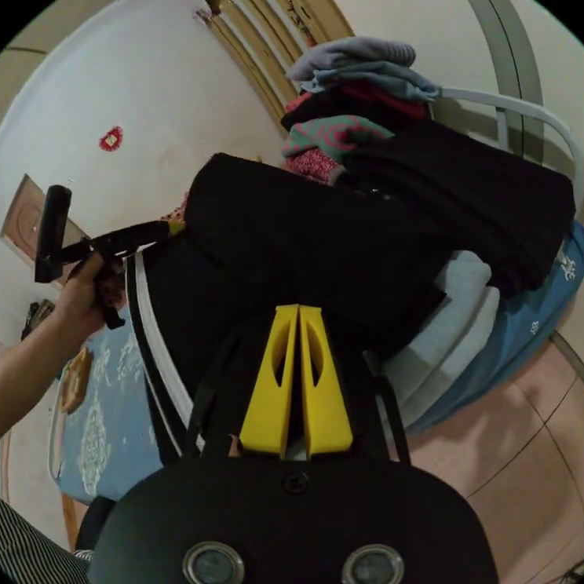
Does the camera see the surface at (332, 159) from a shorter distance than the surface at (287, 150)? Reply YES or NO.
YES.

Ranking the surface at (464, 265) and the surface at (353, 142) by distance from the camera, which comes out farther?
surface at (353, 142)

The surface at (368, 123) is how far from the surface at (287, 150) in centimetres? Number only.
40.7

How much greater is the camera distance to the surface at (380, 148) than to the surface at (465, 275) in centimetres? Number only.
20.6

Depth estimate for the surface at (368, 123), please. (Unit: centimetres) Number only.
59.5

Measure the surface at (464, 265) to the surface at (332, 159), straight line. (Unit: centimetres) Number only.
63.2

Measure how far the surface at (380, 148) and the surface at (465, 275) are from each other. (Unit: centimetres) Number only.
38.2

